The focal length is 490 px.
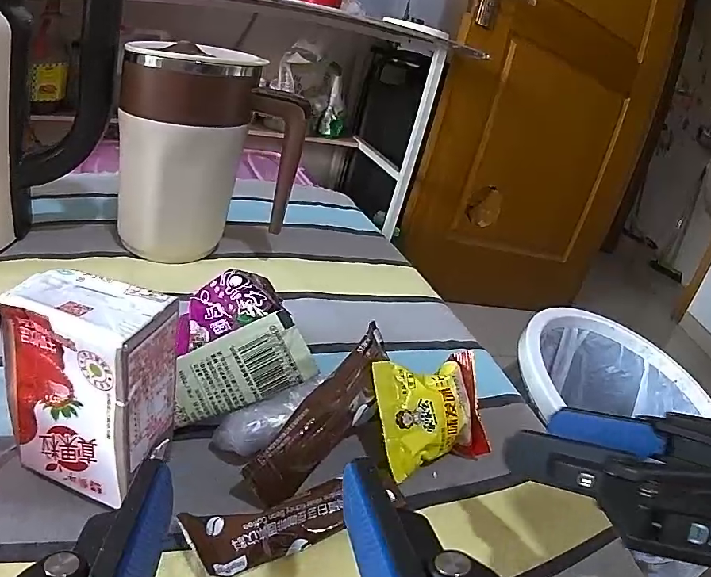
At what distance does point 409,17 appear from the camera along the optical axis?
4.285 feet

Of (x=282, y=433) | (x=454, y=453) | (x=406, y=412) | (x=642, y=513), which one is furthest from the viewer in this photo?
(x=454, y=453)

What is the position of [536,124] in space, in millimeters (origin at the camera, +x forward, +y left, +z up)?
(1264, -525, 465)

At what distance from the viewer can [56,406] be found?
0.132 m

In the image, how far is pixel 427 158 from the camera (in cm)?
123.3

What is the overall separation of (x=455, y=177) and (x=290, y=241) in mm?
1002

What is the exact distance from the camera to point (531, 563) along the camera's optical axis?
183mm

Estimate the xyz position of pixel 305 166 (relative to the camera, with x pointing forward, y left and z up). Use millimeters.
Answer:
(1391, 138, 356)

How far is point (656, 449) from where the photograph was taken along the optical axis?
7.20 inches

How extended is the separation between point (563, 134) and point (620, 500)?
55.04 inches

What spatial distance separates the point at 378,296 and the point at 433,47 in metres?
0.809

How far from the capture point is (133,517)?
0.080 meters

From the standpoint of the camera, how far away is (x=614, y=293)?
222.7cm

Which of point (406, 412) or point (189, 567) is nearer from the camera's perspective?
point (189, 567)

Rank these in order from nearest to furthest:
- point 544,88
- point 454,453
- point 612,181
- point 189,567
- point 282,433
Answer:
point 189,567
point 282,433
point 454,453
point 544,88
point 612,181

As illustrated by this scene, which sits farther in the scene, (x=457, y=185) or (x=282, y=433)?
(x=457, y=185)

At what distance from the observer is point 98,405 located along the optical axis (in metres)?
0.128

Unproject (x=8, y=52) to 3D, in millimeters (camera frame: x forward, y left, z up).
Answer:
(210, 194, 150)

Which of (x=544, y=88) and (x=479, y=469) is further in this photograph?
(x=544, y=88)

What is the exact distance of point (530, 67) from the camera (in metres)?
1.162

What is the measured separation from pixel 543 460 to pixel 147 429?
14.4 centimetres

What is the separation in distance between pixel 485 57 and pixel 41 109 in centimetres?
101.9

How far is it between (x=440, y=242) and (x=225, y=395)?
1.236m
